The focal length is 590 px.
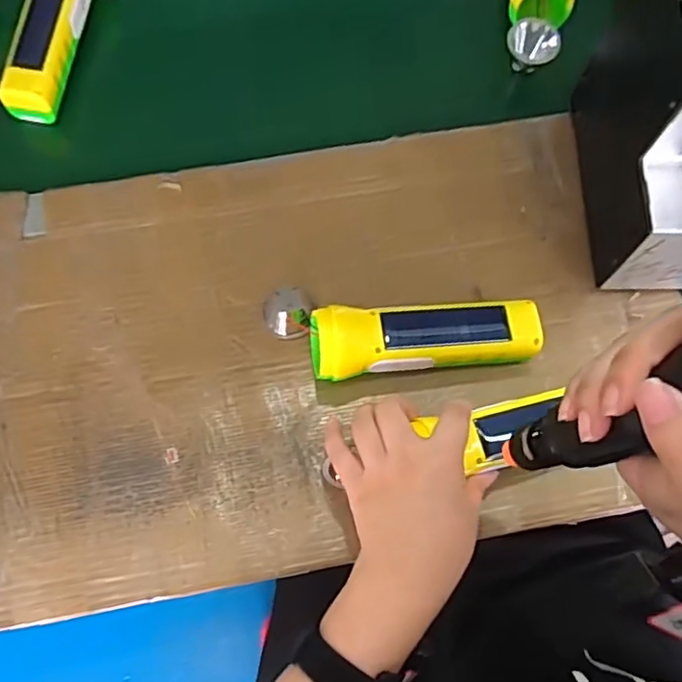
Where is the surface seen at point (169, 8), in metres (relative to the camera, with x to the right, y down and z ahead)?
(-0.204, -0.373, 0.768)

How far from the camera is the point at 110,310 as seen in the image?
1.514ft

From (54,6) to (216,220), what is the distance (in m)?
0.23

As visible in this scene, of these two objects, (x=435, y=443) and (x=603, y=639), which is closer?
(x=435, y=443)

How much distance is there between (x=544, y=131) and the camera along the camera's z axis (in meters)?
0.56

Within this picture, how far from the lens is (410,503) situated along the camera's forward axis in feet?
1.14

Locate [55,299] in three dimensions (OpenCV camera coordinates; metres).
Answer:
(-0.223, -0.029, 0.463)

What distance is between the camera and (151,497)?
15.94 inches

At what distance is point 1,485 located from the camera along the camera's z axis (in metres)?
0.40

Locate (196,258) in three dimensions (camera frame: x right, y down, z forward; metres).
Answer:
(-0.116, -0.060, 0.485)

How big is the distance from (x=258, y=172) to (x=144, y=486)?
0.889 feet

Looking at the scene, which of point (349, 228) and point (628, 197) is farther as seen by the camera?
point (349, 228)

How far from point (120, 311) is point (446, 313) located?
0.809ft

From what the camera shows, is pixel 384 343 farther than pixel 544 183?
No

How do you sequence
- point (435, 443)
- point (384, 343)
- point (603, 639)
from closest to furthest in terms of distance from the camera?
1. point (435, 443)
2. point (384, 343)
3. point (603, 639)

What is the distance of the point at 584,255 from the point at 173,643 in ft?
3.33

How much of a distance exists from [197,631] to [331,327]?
91.6 cm

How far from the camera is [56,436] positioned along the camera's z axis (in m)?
0.42

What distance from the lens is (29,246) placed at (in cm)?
48.1

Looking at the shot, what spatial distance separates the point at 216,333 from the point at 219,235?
0.277 ft

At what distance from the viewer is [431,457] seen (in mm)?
366

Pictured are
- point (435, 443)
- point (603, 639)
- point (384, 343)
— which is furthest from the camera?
point (603, 639)

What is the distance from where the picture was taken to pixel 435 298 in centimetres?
48.8
